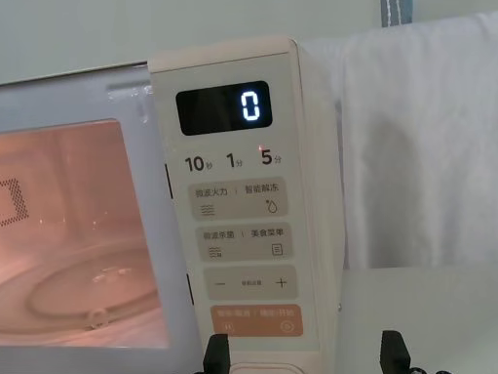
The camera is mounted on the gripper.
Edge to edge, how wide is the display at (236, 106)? Something like 2.3 centimetres.
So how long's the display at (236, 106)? Roughly 5.2 centimetres.
